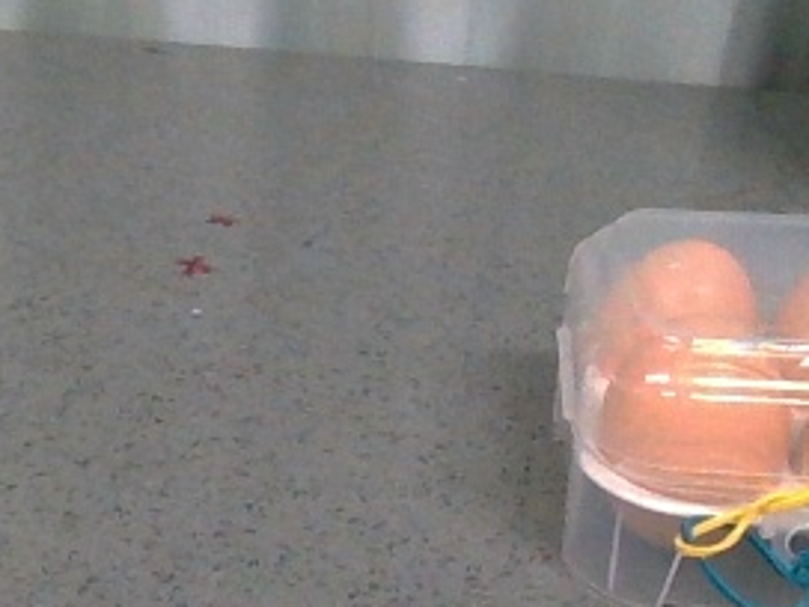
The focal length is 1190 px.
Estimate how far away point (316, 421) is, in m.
0.341
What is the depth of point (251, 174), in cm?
52.3
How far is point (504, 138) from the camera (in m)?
0.598
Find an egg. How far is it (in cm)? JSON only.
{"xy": [694, 426], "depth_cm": 25.3}
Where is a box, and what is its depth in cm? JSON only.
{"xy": [801, 412], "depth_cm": 25.8}
